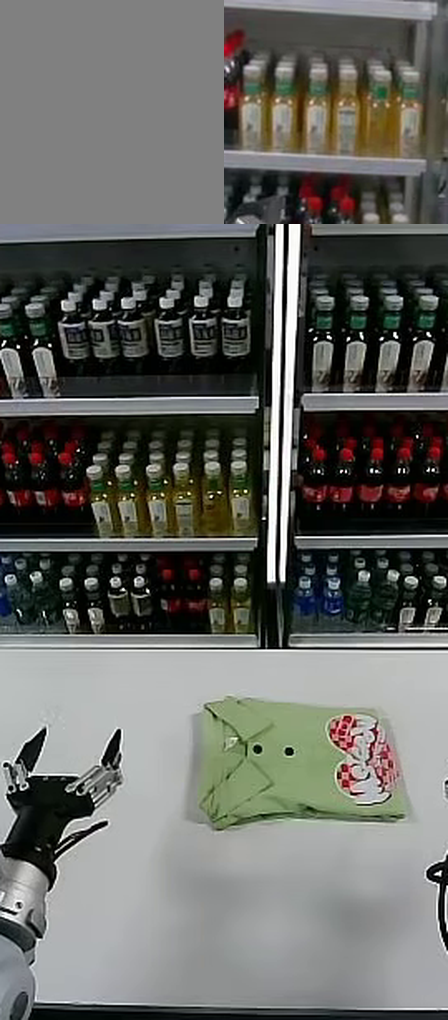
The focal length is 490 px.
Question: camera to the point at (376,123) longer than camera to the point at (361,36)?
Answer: no

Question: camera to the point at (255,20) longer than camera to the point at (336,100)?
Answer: yes

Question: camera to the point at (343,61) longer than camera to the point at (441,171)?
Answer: yes

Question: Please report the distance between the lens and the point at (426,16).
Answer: 1.071 m

